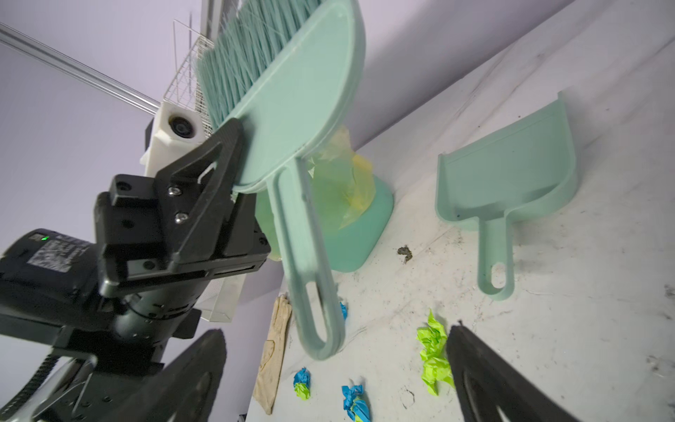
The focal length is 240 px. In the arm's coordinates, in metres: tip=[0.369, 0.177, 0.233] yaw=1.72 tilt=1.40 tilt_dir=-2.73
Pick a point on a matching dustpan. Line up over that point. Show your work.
Matching dustpan: at (512, 171)
Spot straight below the gripper: (330, 339)
Gap right in the image ≈ 0.061 m
Gap up in the image ≈ 0.185 m
Image right, in the arm's axes = (cos(yaw), sin(yaw)) = (cos(1.72), sin(1.72)) = (-0.149, 0.989)
Image up, in the arm's axes = (-sin(yaw), cos(yaw)) = (-0.989, -0.149)
Move = gap right × image right + gap up × image up = 0.061 × (-0.149, 0.989) + 0.185 × (-0.989, -0.149) = (-0.192, 0.033) m
Goal = tip + move = (0.369, 0.177) + (-0.192, 0.033) = (0.177, 0.210) m
Length of the move = √((-0.192)² + 0.033²) = 0.195 m
Lined up before moving (within 0.02 m)? 0.195 ≥ 0.02, so no
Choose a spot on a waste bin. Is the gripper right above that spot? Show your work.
Waste bin: at (351, 219)
Spot straight below the gripper: (330, 339)
Gap right in the image ≈ -0.123 m (measured in the arm's xy plane; from this camera angle, the point appears right of the landing spot)
Gap up in the image ≈ 0.212 m
Image right, in the arm's axes = (cos(yaw), sin(yaw)) = (cos(1.72), sin(1.72)) = (-0.149, 0.989)
Image up, in the arm's axes = (-sin(yaw), cos(yaw)) = (-0.989, -0.149)
Move = gap right × image right + gap up × image up = -0.123 × (-0.149, 0.989) + 0.212 × (-0.989, -0.149) = (-0.191, -0.153) m
Goal = tip + move = (0.369, 0.177) + (-0.191, -0.153) = (0.178, 0.024) m
Length of the move = √((-0.191)² + (-0.153)²) = 0.245 m
Lined up (within 0.02 m)? 0.245 ≥ 0.02, so no
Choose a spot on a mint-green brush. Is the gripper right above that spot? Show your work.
Mint-green brush: at (303, 106)
Spot straight below the gripper: (330, 339)
Gap right in the image ≈ 0.041 m (measured in the arm's xy plane; from this camera angle, the point appears left of the landing spot)
Gap up in the image ≈ 0.075 m
Image right, in the arm's axes = (cos(yaw), sin(yaw)) = (cos(1.72), sin(1.72)) = (-0.149, 0.989)
Image up, in the arm's axes = (-sin(yaw), cos(yaw)) = (-0.989, -0.149)
Move = gap right × image right + gap up × image up = 0.041 × (-0.149, 0.989) + 0.075 × (-0.989, -0.149) = (-0.080, 0.029) m
Goal = tip + move = (0.369, 0.177) + (-0.080, 0.029) = (0.289, 0.206) m
Length of the move = √((-0.080)² + 0.029²) = 0.085 m
Lined up (within 0.02 m)? 0.085 ≥ 0.02, so no
